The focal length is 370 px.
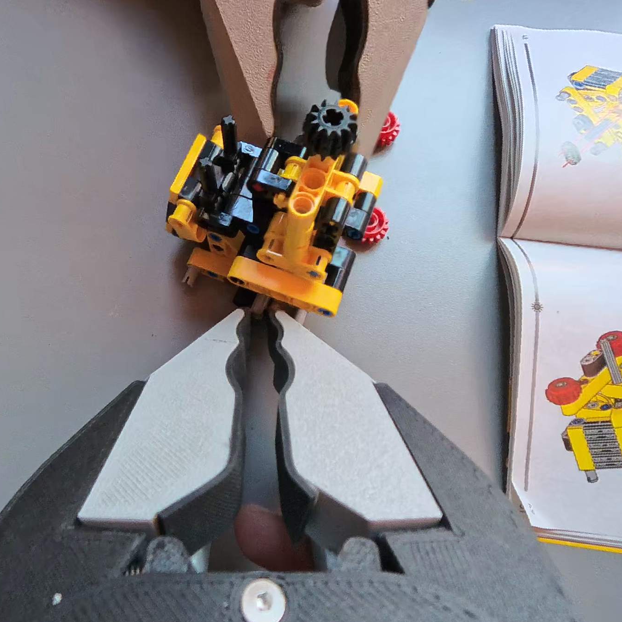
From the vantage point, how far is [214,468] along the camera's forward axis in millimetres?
68

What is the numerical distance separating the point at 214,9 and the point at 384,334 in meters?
0.124

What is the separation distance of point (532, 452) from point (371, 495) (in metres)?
0.104

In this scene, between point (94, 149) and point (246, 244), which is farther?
point (94, 149)

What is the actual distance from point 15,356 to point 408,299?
0.165 meters

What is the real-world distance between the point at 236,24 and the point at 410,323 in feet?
0.396

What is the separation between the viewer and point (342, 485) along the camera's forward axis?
68 mm

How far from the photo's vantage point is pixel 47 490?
5.9 centimetres

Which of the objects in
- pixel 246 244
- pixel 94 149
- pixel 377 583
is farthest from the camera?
pixel 94 149

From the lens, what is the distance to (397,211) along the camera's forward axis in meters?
0.179

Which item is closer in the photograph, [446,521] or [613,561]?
[446,521]

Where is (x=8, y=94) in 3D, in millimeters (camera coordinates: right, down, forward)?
(-152, -107, 178)

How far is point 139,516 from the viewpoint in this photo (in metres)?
0.057

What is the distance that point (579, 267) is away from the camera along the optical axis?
16.7 centimetres

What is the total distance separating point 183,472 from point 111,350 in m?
0.097

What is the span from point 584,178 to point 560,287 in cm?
4.9

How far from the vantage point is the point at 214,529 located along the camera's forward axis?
0.217 ft

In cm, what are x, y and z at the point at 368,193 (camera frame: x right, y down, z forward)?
(1.7, -3.7, 13.0)

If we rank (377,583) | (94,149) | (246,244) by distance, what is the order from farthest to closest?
(94,149), (246,244), (377,583)

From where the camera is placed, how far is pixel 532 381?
0.486ft

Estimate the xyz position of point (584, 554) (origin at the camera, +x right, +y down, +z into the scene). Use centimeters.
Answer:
(9.5, 8.7, 13.9)

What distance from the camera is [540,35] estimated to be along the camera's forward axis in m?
0.212

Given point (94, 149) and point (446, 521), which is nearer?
point (446, 521)
